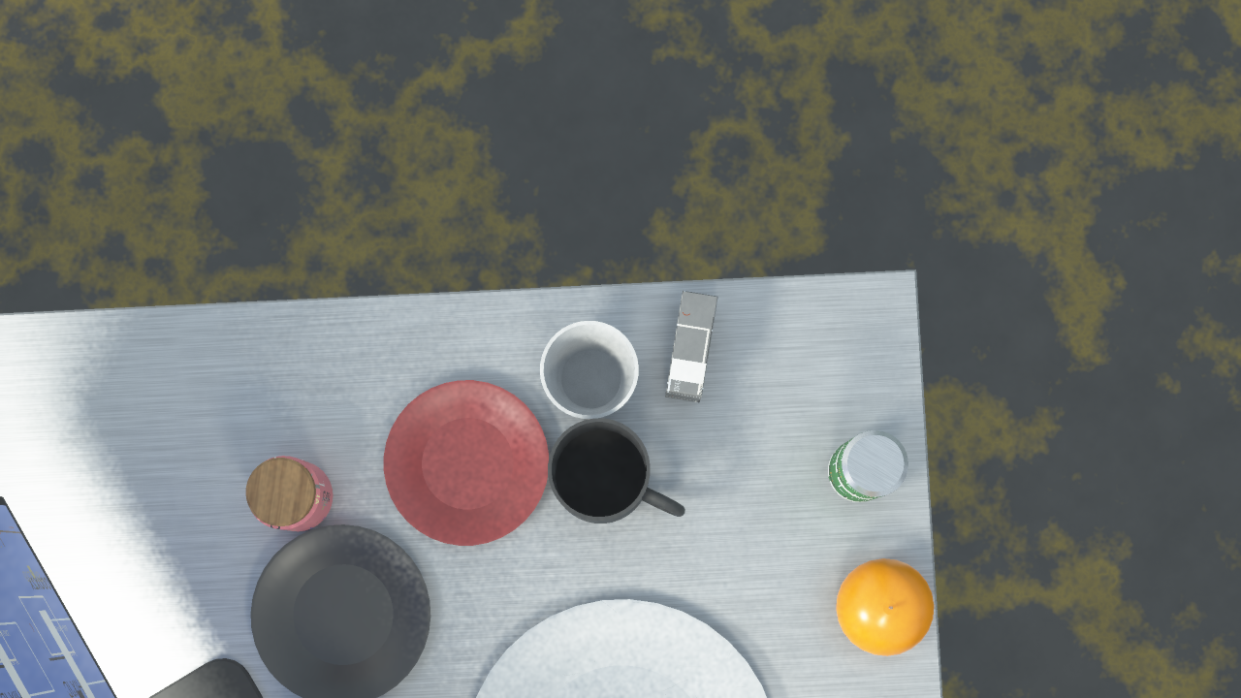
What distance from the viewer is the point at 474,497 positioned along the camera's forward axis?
189.7cm

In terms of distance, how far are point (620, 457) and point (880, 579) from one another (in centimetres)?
24.5

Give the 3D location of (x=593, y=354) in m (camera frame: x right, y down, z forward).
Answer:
(-0.023, 0.005, 1.909)

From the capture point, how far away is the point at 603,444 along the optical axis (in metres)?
1.90

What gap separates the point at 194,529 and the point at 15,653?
34.2cm

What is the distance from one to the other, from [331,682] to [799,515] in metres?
0.42

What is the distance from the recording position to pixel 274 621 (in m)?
1.88

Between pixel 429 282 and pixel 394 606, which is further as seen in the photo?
pixel 429 282

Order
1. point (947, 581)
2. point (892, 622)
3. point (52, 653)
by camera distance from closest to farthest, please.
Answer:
point (52, 653) → point (892, 622) → point (947, 581)

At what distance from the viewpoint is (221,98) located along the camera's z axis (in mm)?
2560

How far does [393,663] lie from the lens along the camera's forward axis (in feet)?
6.15

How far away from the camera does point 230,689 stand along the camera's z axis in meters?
1.88

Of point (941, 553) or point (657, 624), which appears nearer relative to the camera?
point (657, 624)

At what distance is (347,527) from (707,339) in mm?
343

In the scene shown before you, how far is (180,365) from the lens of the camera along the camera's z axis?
6.278ft

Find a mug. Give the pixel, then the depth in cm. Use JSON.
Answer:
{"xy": [603, 472], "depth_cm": 189.9}

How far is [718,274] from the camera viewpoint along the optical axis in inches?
99.87

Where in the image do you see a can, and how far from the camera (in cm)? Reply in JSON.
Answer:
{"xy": [868, 466], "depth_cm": 176.8}

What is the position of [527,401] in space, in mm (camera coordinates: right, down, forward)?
(-79, 45, 1909)
